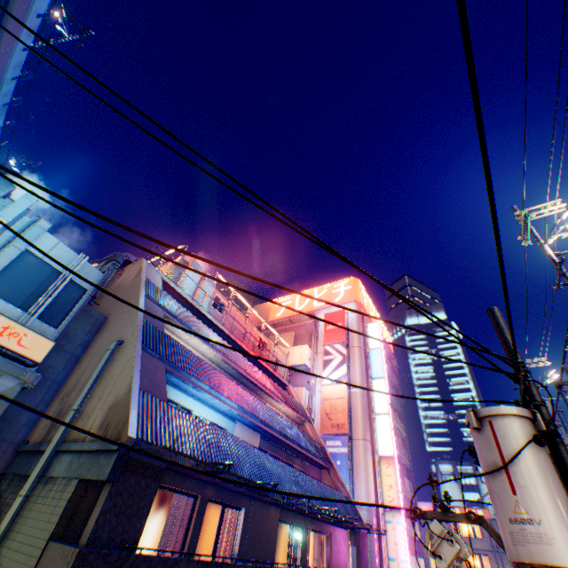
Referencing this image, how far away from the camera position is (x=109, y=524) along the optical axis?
621 cm

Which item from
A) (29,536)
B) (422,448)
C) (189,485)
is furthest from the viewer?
(422,448)

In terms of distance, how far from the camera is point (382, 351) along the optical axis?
30.5 m

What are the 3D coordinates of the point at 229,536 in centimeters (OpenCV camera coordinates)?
(-204, 945, 1063)

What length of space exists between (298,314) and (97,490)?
31427mm

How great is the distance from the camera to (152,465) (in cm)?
734

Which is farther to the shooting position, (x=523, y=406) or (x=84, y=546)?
(x=84, y=546)

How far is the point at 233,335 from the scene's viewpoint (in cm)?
2106

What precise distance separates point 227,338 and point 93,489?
14.1 meters

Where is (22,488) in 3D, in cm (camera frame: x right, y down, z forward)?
(-713, 558, 775)

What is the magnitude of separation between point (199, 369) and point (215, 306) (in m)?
10.8

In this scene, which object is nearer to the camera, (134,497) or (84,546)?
(84,546)

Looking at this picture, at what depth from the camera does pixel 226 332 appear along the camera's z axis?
2028cm

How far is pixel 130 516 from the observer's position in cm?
661

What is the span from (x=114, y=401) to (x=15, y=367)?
8.33 feet

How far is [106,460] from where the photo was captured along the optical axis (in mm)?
6695

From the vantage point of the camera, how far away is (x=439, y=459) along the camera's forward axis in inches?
2485

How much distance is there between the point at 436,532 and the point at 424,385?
269 feet

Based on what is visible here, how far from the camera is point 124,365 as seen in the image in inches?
364

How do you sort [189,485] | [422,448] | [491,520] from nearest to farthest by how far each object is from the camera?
[189,485], [491,520], [422,448]

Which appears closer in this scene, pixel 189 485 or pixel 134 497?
pixel 134 497

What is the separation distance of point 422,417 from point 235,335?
68.2 m

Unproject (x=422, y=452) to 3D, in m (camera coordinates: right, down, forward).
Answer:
(31.86, 38.83, 65.56)
